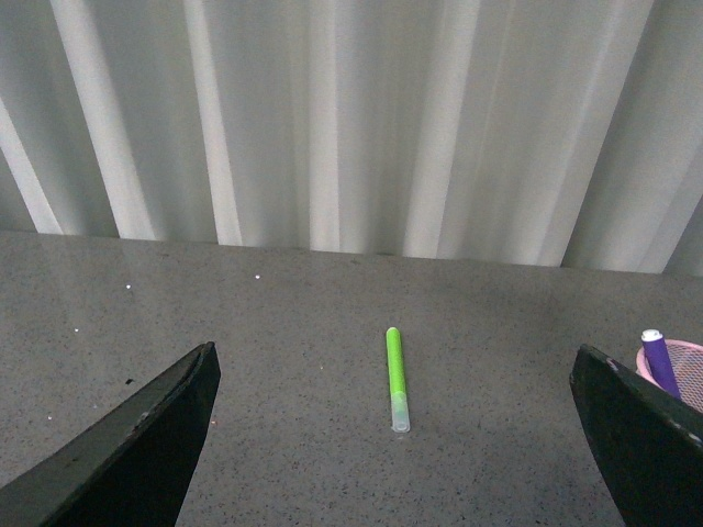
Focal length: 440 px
farther one between the spot at 380,239 and the spot at 545,78 = the spot at 380,239
3D dist the spot at 545,78 to the spot at 380,239 = 31.6cm
distance the spot at 604,200 to the spot at 126,447 = 72.5cm
farther target (the spot at 49,225, the spot at 461,302) = the spot at 49,225
the spot at 604,200 depth (from camera) = 64.8cm
camera depth of the spot at 126,447 = 6.6cm
distance between the spot at 49,225 and the spot at 484,57 = 67.4cm
